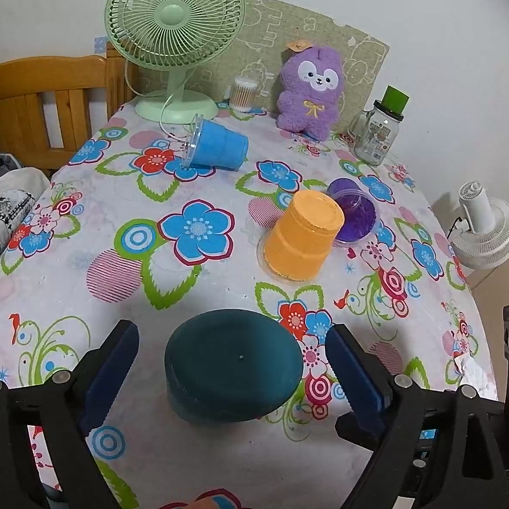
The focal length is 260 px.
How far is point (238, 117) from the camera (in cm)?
51.7
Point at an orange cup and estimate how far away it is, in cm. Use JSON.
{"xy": [297, 245], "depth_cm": 23.6}
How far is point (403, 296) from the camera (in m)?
0.29
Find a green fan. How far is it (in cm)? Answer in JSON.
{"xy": [174, 37], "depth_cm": 29.2}
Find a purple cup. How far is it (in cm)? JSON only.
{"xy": [359, 207], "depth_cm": 31.2}
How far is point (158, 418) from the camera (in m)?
0.17
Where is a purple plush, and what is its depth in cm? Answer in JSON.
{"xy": [311, 75], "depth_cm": 43.4}
